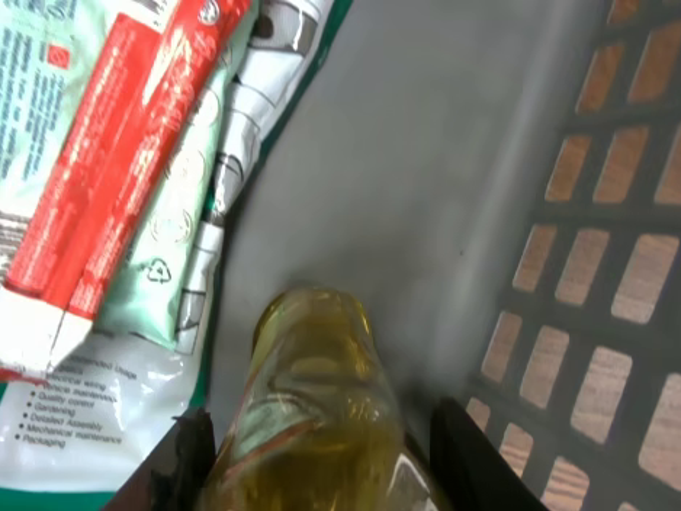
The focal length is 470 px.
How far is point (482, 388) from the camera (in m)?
0.185
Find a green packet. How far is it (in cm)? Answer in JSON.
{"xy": [38, 42], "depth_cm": 12.9}
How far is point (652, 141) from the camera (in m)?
0.149
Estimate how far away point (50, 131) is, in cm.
13.5
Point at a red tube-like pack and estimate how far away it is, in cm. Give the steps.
Position in the image: (154, 66)
Edges: (56, 166), (143, 208)
Apparent span = sqrt((143 - 56)^2 + (208 - 166)^2) = 97 px
Physical span ≈ 2.6 cm
Distance from the camera = focal length * physical span / apparent span = 470 * 2.6 / 97 = 12.6 cm
